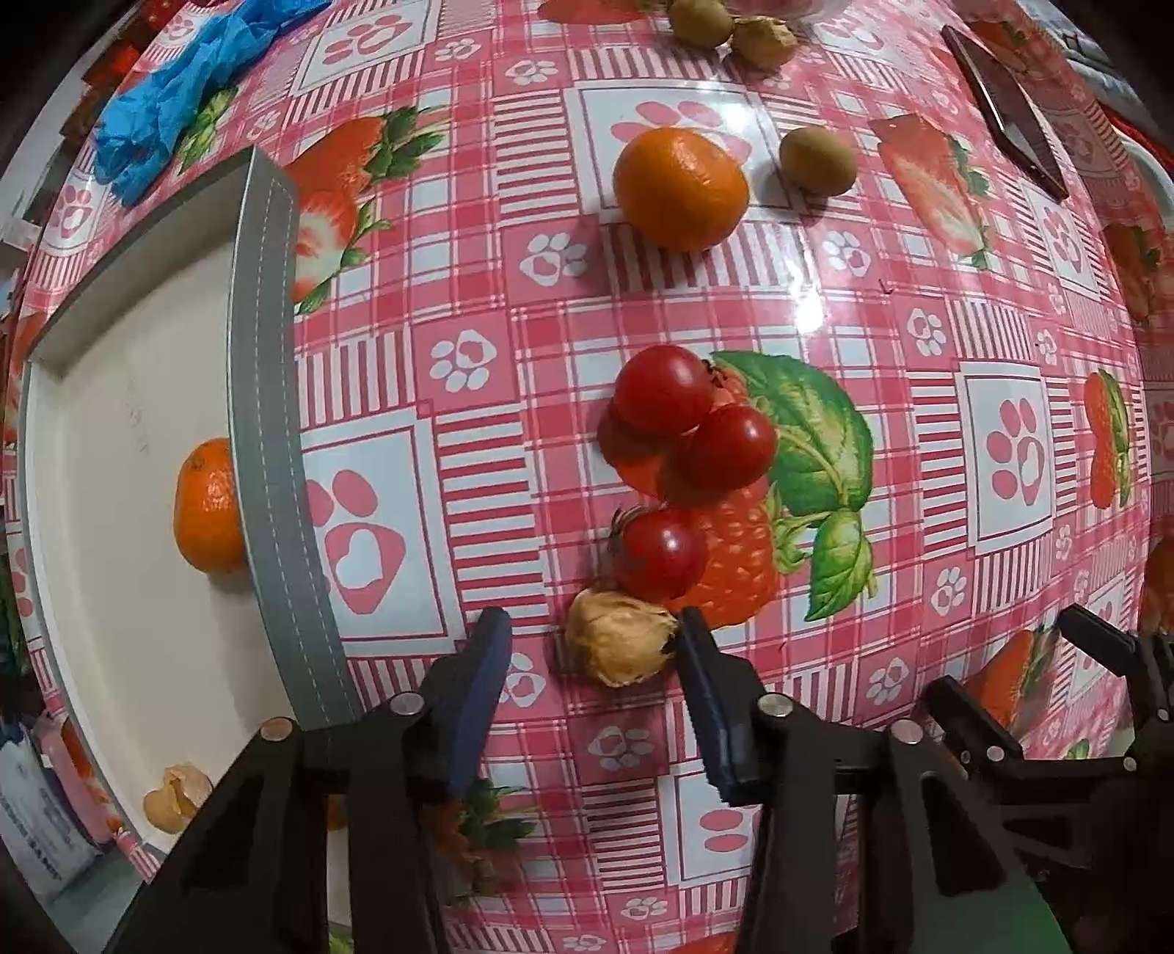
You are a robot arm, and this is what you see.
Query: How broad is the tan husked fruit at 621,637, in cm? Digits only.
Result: 3.0
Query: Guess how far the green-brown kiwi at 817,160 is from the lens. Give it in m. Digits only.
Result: 0.099
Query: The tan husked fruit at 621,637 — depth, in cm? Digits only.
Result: 10.9
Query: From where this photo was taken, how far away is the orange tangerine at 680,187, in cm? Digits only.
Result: 8.9
